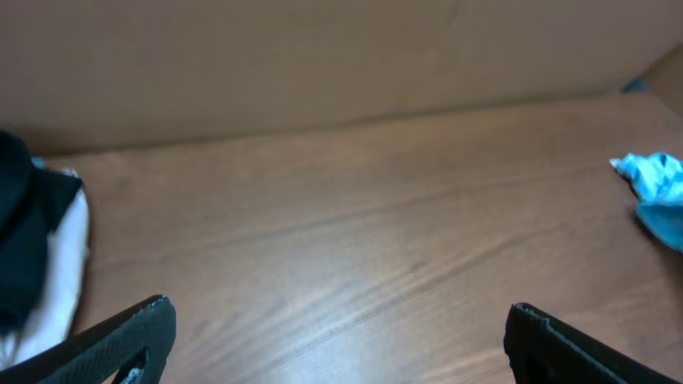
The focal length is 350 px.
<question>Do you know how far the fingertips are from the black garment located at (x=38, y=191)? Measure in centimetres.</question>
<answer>36.7</answer>
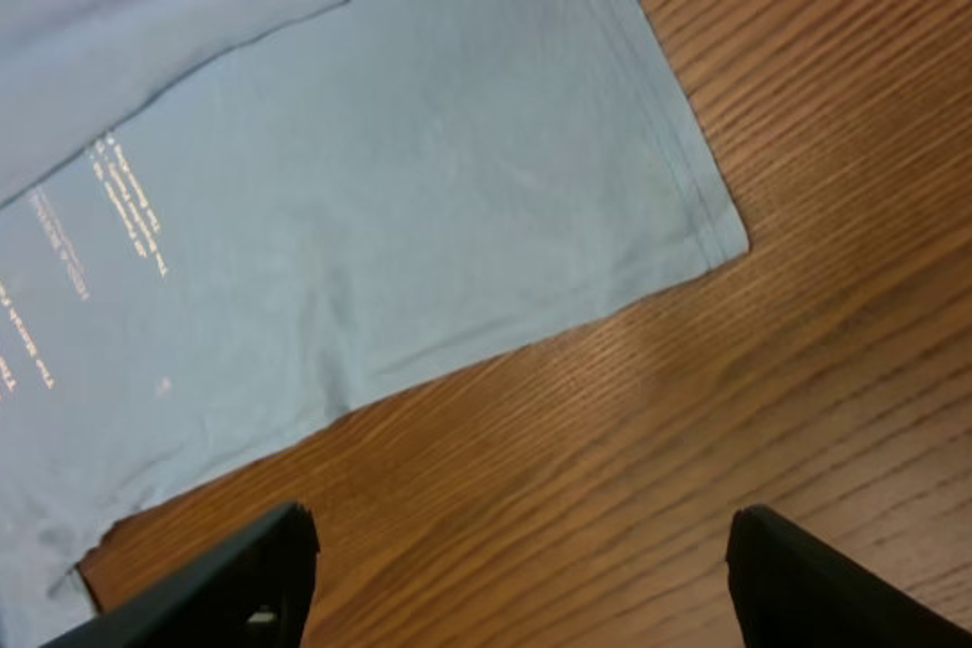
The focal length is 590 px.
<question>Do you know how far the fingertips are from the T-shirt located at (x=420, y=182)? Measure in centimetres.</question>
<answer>18.5</answer>
